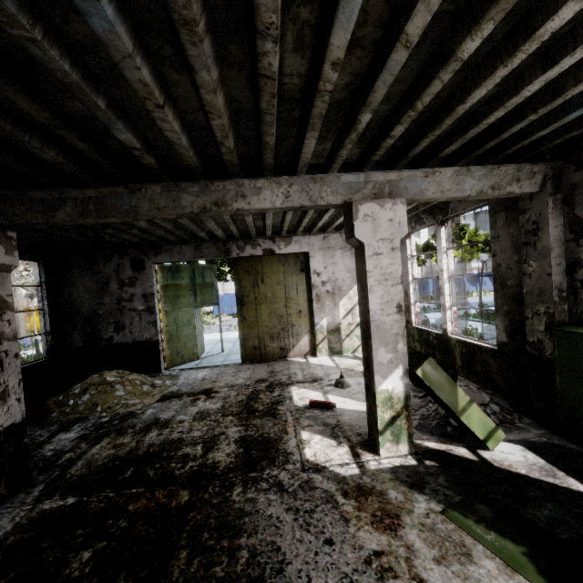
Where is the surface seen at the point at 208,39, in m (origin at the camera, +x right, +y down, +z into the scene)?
(-0.60, -1.83, 2.11)

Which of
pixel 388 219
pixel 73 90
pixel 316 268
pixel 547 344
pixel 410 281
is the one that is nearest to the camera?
pixel 73 90

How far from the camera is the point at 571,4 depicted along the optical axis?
77.6 inches

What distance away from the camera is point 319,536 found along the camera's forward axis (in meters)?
3.18

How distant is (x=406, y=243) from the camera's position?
9.88m

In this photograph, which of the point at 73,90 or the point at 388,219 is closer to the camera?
the point at 73,90

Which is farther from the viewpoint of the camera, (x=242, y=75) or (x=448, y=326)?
(x=448, y=326)

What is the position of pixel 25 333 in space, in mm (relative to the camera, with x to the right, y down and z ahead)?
(-23784, 3794, 26109)

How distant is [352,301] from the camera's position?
10773 mm

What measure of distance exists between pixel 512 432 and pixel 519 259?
3.10 metres

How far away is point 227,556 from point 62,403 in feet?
22.5

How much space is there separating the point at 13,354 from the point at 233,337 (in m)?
12.8

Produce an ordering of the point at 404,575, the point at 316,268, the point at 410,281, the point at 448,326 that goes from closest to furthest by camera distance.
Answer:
the point at 404,575 → the point at 448,326 → the point at 410,281 → the point at 316,268

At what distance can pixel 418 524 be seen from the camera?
324cm

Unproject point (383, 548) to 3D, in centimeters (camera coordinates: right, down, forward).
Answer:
(94, 263, 298)

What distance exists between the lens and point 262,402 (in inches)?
275

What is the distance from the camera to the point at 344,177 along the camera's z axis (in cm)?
432

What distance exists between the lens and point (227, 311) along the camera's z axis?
99.5 ft

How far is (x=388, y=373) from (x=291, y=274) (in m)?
6.84

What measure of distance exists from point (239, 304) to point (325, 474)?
23.9 ft

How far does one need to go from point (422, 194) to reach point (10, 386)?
692cm

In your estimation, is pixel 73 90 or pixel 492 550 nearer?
pixel 73 90

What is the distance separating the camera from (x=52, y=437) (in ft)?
19.8
